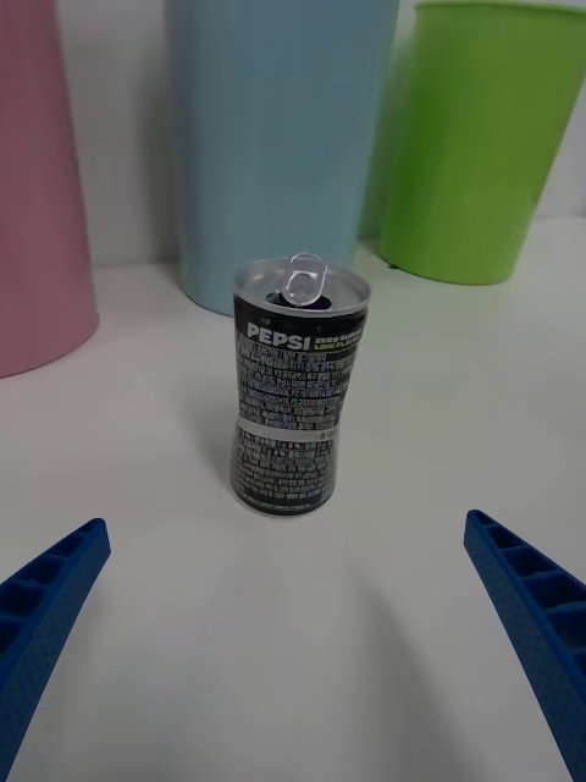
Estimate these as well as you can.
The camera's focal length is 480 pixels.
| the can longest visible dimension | 11.2 cm |
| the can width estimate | 4.3 cm |
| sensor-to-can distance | 17.4 cm |
